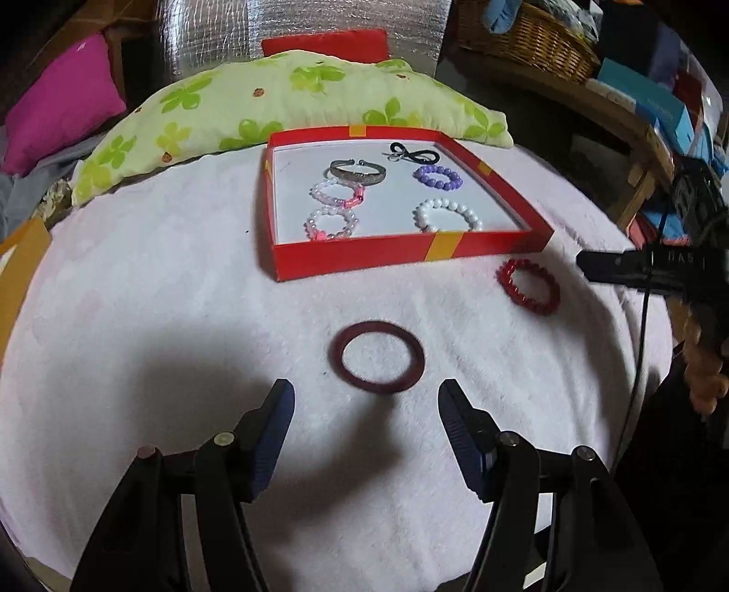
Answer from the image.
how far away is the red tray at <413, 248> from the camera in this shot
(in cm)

Around 20.0cm

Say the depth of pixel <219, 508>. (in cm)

Around 4.7cm

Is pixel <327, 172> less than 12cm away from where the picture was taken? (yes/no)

No

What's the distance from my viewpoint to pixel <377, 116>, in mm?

Around 386mm

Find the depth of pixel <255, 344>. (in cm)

Around 16.2cm

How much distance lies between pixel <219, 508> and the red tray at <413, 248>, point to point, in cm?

Around 19.2cm

